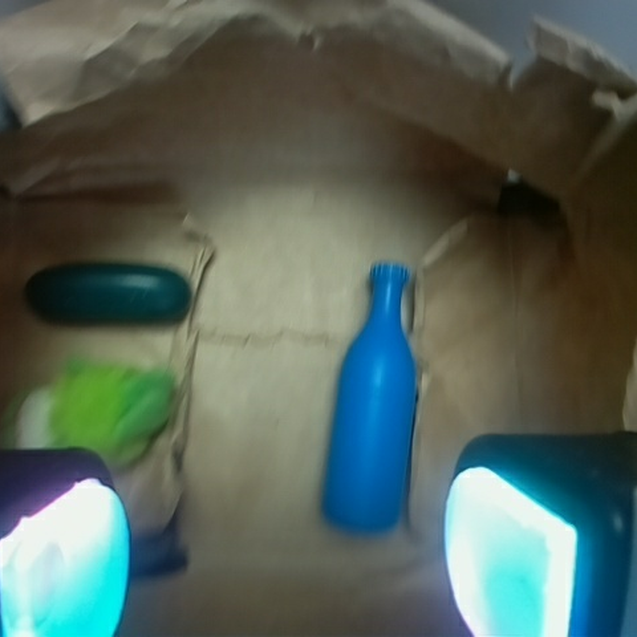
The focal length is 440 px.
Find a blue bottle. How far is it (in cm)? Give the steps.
Position in the image: (373, 412)
Edge pixels: (359, 534), (395, 263)
Size in the image = √((395 − 359)² + (534 − 263)²) = 273 px
Actual size ≈ 11.2 cm
Distance = focal length × actual size / size in the image = 440 × 11.2 / 273 = 18.1 cm
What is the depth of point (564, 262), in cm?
18.5
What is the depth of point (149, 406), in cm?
16.2
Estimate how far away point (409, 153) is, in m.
0.193
